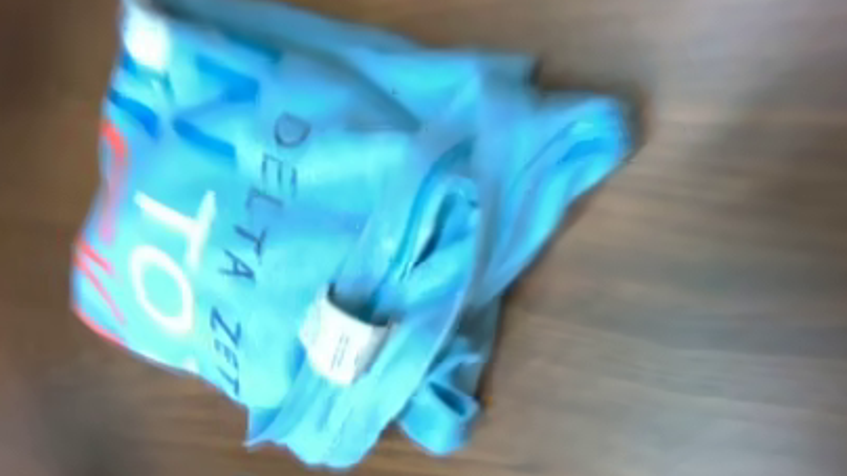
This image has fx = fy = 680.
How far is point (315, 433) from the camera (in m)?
0.273
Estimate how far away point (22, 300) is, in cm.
46.7
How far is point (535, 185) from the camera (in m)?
0.235
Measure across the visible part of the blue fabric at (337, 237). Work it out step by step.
Actual size ≈ 16.9 cm
Edges: (291, 446), (383, 35)
Size in pixels = sqrt((383 - 291)^2 + (446 - 35)^2) = 421 px
